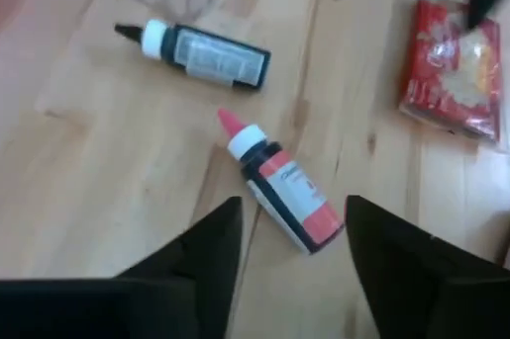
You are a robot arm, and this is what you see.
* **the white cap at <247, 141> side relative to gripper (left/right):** left
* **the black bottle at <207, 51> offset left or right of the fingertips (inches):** left 2.2
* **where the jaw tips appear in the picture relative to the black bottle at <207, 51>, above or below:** below
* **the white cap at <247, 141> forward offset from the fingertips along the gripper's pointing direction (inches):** 4.5
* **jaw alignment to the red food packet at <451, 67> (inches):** right 6.3, up 1.2
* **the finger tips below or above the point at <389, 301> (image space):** above
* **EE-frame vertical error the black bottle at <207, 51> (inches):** up 1.8
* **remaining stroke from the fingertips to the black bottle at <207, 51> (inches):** 6.0
